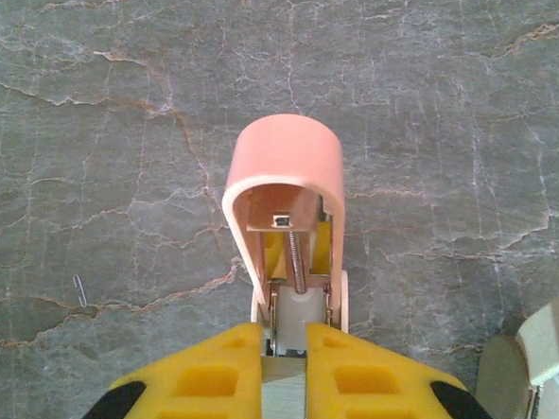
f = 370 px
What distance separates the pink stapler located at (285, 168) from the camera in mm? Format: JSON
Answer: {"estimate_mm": 62}
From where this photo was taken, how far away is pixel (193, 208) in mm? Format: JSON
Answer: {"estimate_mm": 136}
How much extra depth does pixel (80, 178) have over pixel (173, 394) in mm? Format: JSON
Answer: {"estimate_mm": 81}
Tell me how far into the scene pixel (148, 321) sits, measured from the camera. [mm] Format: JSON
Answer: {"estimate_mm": 133}
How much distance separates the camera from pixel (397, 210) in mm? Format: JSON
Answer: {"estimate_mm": 126}
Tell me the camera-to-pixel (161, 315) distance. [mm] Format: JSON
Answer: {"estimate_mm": 133}
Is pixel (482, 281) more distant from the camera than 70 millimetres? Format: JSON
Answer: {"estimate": true}
